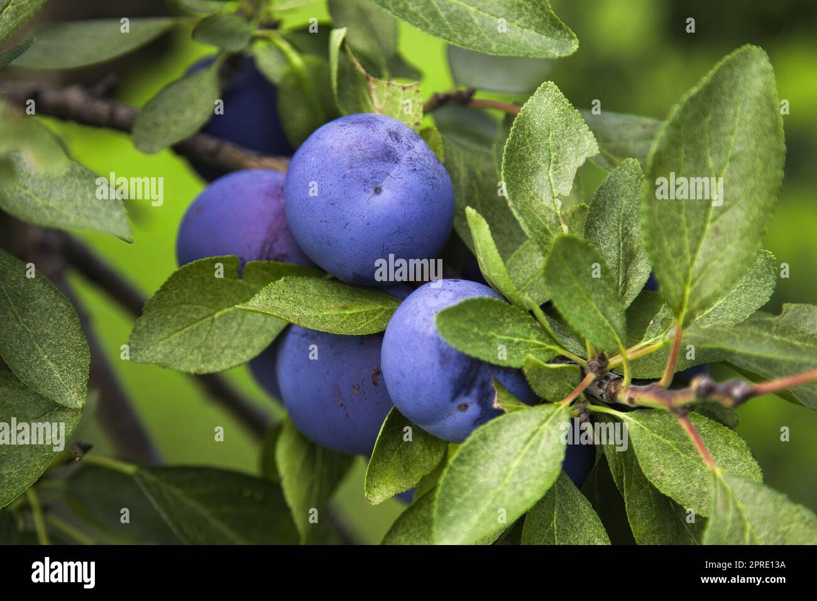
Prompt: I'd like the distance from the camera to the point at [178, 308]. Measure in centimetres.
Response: ~27.6 centimetres.

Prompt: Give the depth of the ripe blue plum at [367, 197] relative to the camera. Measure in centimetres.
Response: ~26.9 centimetres.

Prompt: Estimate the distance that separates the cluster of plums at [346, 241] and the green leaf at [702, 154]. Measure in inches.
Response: ~3.1 inches.

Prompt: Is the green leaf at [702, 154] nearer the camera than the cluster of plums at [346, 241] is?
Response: Yes.

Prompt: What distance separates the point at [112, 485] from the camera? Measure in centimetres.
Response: ~36.8 centimetres.

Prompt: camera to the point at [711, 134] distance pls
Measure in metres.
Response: ~0.233 metres.

